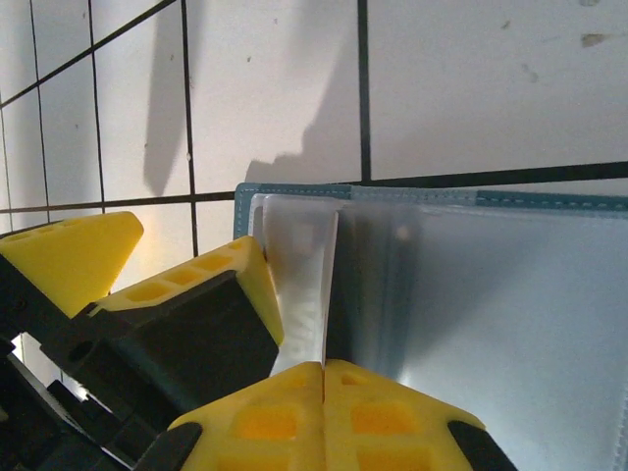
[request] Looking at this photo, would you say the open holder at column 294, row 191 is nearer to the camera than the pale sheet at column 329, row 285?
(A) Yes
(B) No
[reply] (B)
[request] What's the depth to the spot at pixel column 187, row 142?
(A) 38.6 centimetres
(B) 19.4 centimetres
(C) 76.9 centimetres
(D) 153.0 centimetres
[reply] (B)
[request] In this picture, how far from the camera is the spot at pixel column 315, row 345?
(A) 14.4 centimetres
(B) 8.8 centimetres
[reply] (A)
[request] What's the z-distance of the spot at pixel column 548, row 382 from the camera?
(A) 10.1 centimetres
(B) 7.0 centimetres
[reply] (A)
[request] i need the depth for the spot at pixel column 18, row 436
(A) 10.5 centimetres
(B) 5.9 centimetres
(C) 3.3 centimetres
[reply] (A)
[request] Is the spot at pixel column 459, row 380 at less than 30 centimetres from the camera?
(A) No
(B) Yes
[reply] (B)
